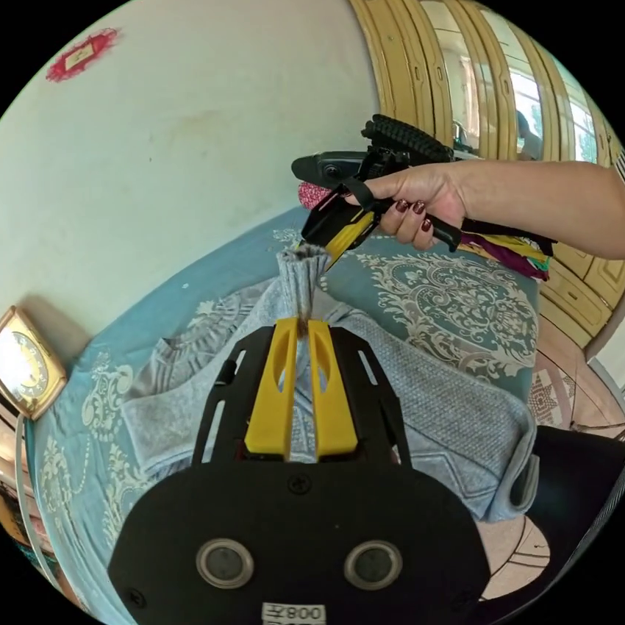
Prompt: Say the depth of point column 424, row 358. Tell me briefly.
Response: Roughly 350 mm from the viewpoint.

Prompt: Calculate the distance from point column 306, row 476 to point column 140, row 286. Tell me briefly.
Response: Around 951 mm, point to point.

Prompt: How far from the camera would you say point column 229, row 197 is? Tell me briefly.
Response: The camera is 792 mm from point column 229, row 197.

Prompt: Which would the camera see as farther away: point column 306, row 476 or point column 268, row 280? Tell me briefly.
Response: That would be point column 268, row 280.

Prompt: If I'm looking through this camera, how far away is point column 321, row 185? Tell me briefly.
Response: Its depth is about 760 mm.

